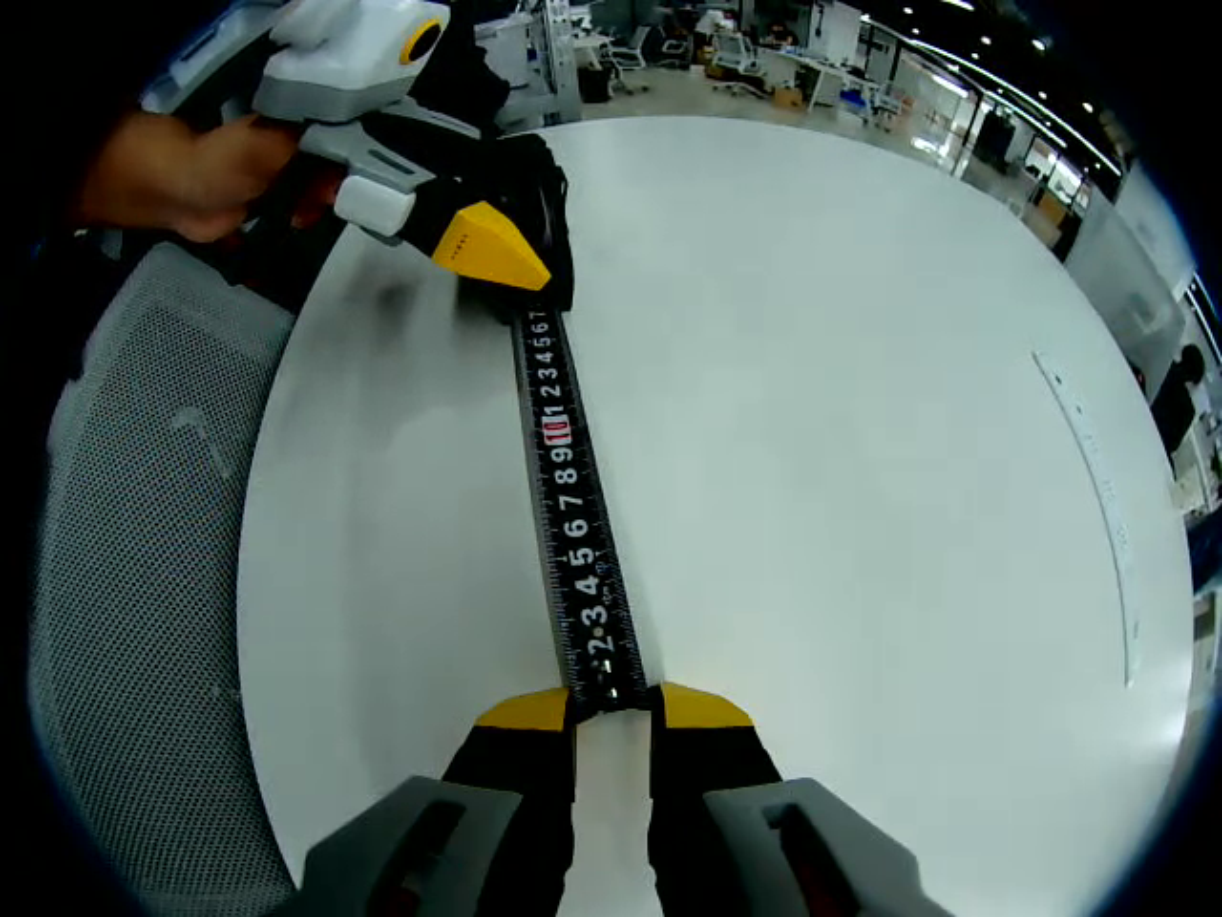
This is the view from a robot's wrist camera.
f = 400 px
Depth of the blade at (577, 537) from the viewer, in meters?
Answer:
0.123m
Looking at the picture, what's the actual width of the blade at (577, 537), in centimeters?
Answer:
2.2cm
